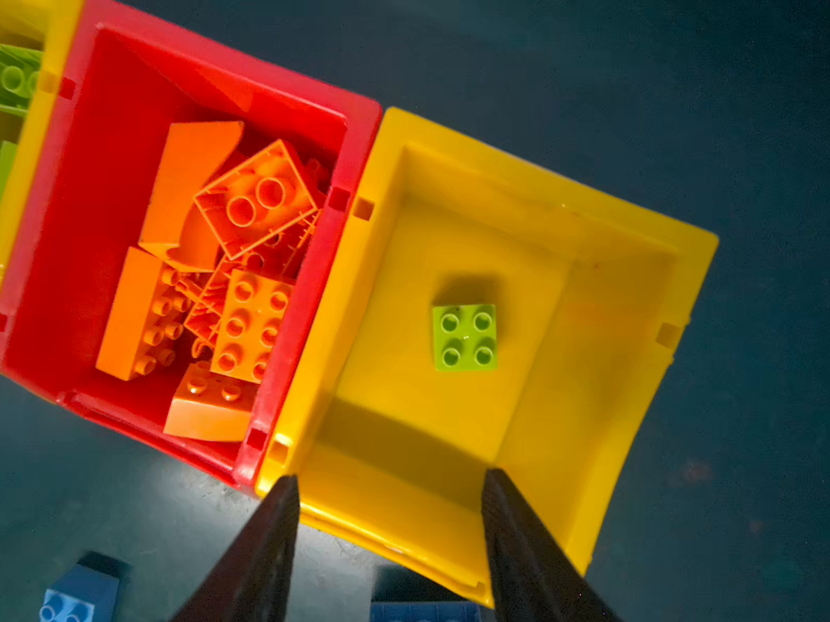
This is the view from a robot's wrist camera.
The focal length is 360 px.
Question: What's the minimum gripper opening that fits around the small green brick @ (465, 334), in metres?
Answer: roughly 0.032m

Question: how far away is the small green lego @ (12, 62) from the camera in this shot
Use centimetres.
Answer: roughly 19.0cm

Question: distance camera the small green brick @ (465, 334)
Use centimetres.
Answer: roughly 17.9cm

